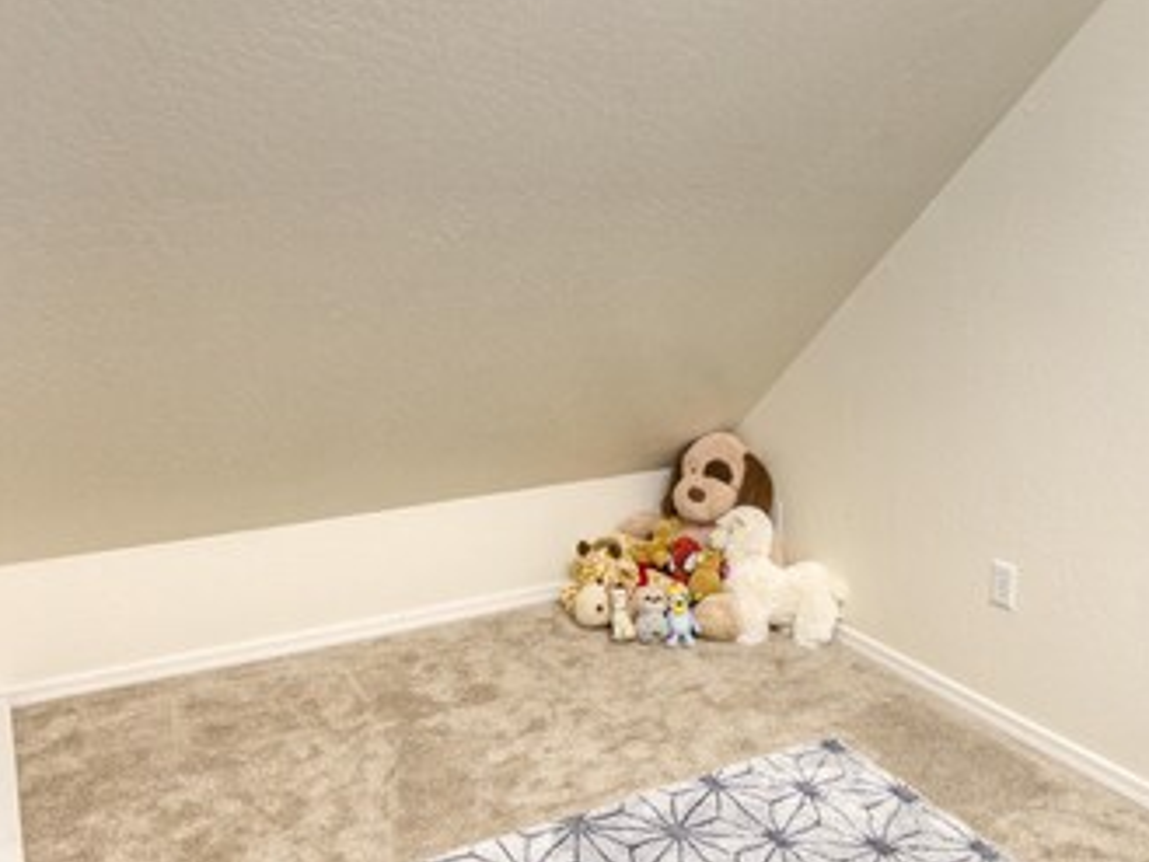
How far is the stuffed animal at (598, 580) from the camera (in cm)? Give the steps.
Edge pixels: (617, 532), (617, 640)
Actual size ≈ 30.1 cm
Apparent size = 640 - 532 = 108 px
Focal length ≈ 1130 px
Distance = focal length × actual size / apparent size = 1130 × 30.1 / 108 = 314.9 cm
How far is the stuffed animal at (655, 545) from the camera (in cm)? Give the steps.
Edge pixels: (618, 530), (685, 530)
Actual size ≈ 19.6 cm
Apparent size = 685 - 618 = 67 px
Distance = focal length × actual size / apparent size = 1130 × 19.6 / 67 = 330.6 cm
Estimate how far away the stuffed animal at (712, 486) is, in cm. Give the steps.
Edge pixels: (666, 486), (775, 486)
Actual size ≈ 31.5 cm
Apparent size = 775 - 666 = 109 px
Distance = focal length × actual size / apparent size = 1130 × 31.5 / 109 = 326.6 cm
